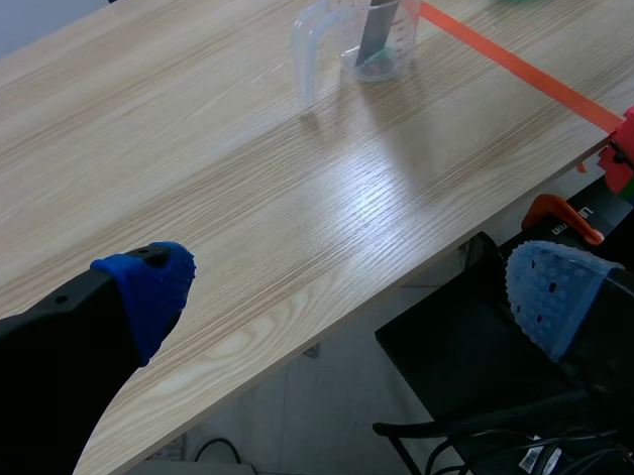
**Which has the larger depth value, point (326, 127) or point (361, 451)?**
Point (361, 451)

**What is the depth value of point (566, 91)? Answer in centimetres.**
About 35.1 centimeters

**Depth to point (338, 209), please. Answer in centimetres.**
About 33.2 centimeters

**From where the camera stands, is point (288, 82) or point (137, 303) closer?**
Point (137, 303)

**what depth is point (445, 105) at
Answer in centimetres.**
About 36.7 centimeters

